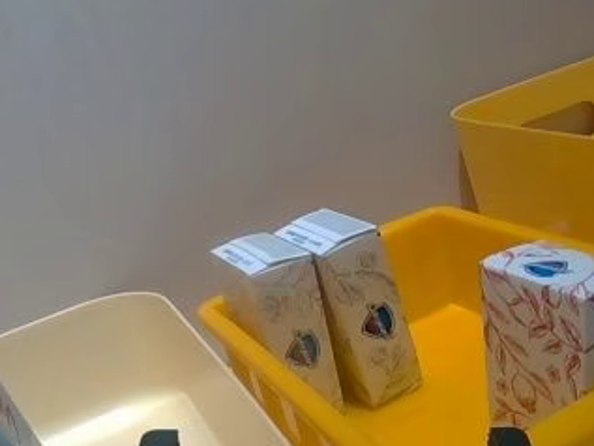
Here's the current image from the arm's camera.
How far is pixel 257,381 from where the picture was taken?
14 inches
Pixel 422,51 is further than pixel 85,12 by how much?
3 inches
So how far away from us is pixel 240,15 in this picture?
19 inches
